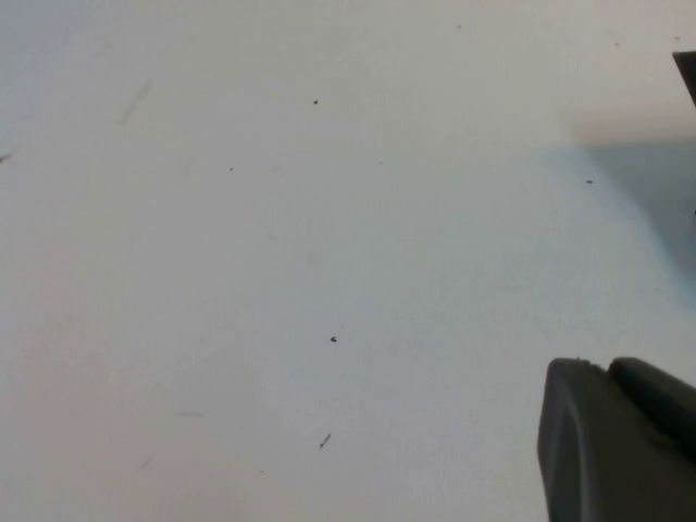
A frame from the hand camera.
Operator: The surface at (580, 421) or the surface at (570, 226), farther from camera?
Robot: the surface at (570, 226)
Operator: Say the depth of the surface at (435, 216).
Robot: 33.4 cm
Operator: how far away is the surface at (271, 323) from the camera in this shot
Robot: 29.6 cm
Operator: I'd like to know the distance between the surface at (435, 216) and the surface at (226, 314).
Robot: 11.6 cm
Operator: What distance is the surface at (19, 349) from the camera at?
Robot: 30.5 cm
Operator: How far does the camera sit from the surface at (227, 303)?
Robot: 30.9 cm
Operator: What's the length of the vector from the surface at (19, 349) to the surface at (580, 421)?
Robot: 28.3 cm
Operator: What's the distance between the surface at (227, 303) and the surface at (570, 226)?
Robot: 16.7 cm
